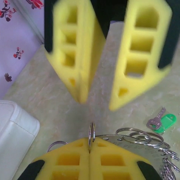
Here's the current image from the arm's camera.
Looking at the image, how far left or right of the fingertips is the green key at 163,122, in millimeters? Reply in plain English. The lateral move that lines the hand up with the green key at 163,122 is 137 mm right.
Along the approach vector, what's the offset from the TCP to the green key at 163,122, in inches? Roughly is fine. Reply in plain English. For the fingertips to be even with the green key at 163,122, the arm must advance 6 in.
